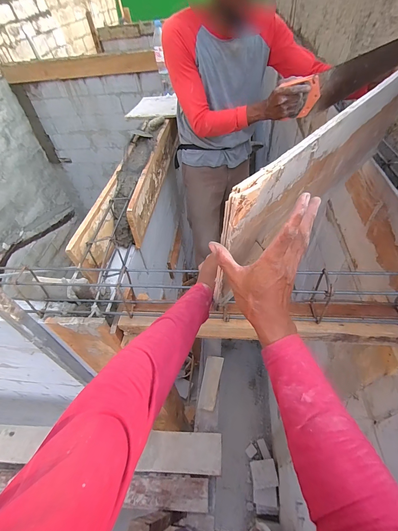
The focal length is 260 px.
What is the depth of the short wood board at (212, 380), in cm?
141.7
